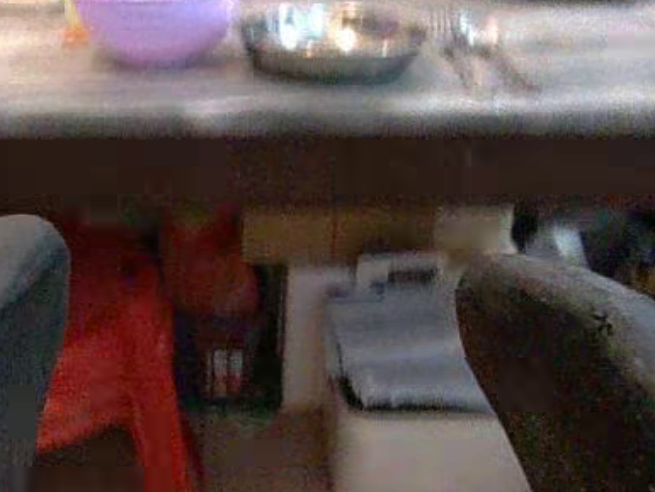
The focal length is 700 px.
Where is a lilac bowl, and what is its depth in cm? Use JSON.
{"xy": [164, 16], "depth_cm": 51.4}
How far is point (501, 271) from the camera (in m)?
0.097
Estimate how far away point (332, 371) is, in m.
0.952
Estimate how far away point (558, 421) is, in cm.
8.1
